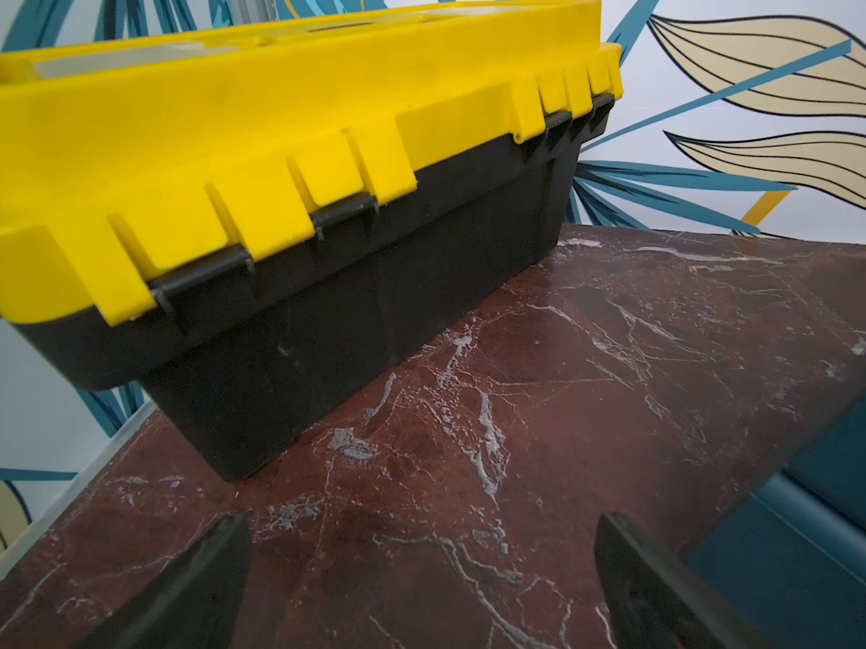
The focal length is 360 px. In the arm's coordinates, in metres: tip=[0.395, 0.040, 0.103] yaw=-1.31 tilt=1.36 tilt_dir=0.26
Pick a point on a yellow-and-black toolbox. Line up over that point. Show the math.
Yellow-and-black toolbox: pixel (239, 170)
Where the gripper would land: (423, 629)
Gap right in the picture ≈ -0.057 m
Gap up in the picture ≈ 0.077 m
Picture right, in the arm's axes = (cos(yaw), sin(yaw)) = (cos(-1.31), sin(-1.31)) = (0.258, -0.966)
Picture up, in the arm's axes = (-sin(yaw), cos(yaw)) = (0.966, 0.258)
Move = gap right × picture right + gap up × picture up = -0.057 × (0.258, -0.966) + 0.077 × (0.966, 0.258) = (0.060, 0.075) m
Target = tip + move = (0.395, 0.040) + (0.060, 0.075) = (0.455, 0.115) m
Length of the move = √(0.060² + 0.075²) = 0.096 m
Already lined up (within 0.02 m)? 0.096 ≥ 0.02, so no
